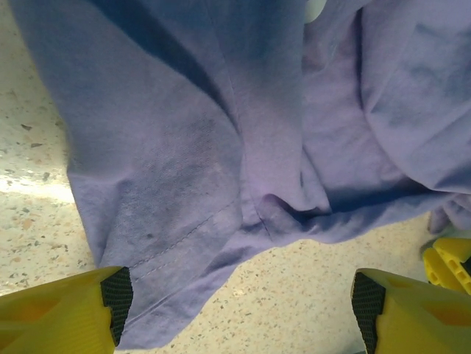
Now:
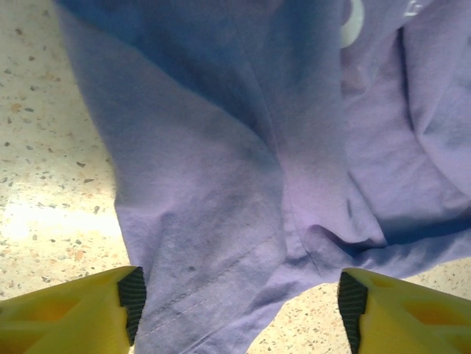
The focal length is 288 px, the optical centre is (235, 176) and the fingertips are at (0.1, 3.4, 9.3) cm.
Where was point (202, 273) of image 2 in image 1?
[160, 240]
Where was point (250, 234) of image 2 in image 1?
[209, 202]
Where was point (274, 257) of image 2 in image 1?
[231, 224]
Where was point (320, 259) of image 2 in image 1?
[272, 225]
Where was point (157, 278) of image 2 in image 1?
[114, 245]
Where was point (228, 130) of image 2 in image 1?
[190, 100]
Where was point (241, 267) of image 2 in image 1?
[199, 234]
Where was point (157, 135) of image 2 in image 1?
[116, 101]
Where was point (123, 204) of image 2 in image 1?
[77, 171]
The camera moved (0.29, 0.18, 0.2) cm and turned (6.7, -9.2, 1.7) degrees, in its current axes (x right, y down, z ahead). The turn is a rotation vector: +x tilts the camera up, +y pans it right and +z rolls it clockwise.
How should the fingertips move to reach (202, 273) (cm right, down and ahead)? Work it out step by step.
Match in image 1: (160, 240)
Lens distortion: small
Without the rotation = (160, 240) rotated by (-6.7, 9.2, -1.7) degrees = (209, 276)
Disparity in x = 209 - 202 = 7 px, too small to triangulate
Depth: about 14.4 cm
Right of the camera = (x - centre x) * depth / focal length = (202 - 235) * 14.4 / 288 = -1.6 cm
Down from the camera = (y - centre y) * depth / focal length = (273 - 176) * 14.4 / 288 = 4.8 cm
Offset = (right, down, depth) - fingertips = (-1.6, 4.8, 14.4) - (0.1, 3.4, 9.3) = (-1.7, 1.4, 5.1) cm
Between the fingers? no
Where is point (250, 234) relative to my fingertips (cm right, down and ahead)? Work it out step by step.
Match in image 1: (209, 202)
Lens distortion: small
Without the rotation = (209, 202) rotated by (-6.7, 9.2, -1.7) degrees = (257, 237)
Disparity in x = 257 - 250 = 7 px, too small to triangulate
Depth: about 14.2 cm
Right of the camera = (x - centre x) * depth / focal length = (250 - 235) * 14.2 / 288 = 0.7 cm
Down from the camera = (y - centre y) * depth / focal length = (234 - 176) * 14.2 / 288 = 2.9 cm
Offset = (right, down, depth) - fingertips = (0.7, 2.9, 14.2) - (0.1, 3.4, 9.3) = (0.6, -0.5, 4.9) cm
Between the fingers? no
